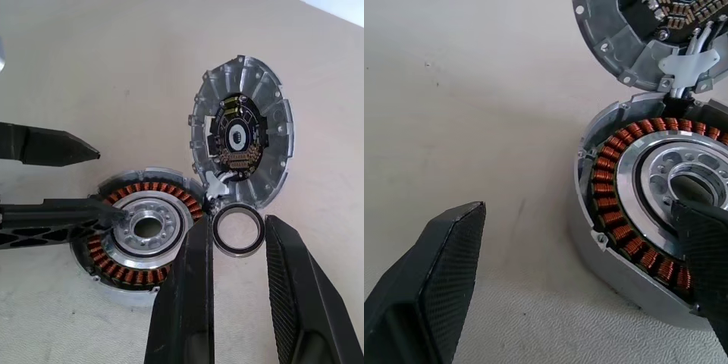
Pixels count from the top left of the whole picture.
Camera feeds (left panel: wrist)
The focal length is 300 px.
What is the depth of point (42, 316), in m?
0.159
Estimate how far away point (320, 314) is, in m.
0.063
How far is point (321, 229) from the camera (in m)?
0.221
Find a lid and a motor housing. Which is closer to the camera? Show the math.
Lid: pixel (243, 142), depth ≈ 14.7 cm
Motor housing: pixel (141, 232), depth ≈ 18.6 cm
Comparison: 14.7 < 18.6
Closer: lid
